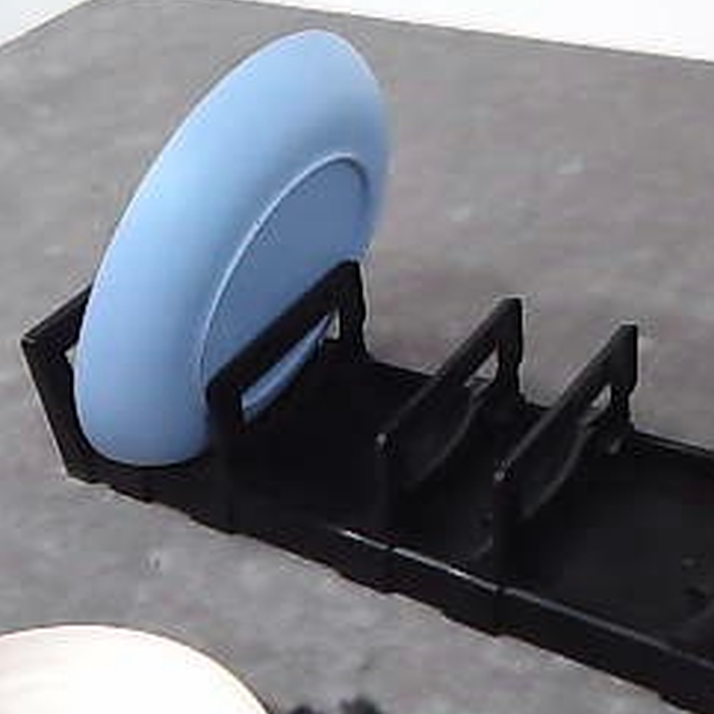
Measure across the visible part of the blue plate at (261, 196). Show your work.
Physical span ≈ 18.1 cm
Edge pixels: (80, 423), (367, 72)
Apparent span = √((367 − 80)² + (423 − 72)²) = 453 px
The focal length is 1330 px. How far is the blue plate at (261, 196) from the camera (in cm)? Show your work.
Depth = focal length × physical span ÷ apparent span = 1330 × 18.1 ÷ 453 = 53.1 cm
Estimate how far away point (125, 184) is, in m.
0.856
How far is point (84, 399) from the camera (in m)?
0.513
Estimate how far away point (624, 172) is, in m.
0.764
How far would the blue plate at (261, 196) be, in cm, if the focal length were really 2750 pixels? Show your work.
Depth = focal length × physical span ÷ apparent span = 2750 × 18.1 ÷ 453 = 109.9 cm
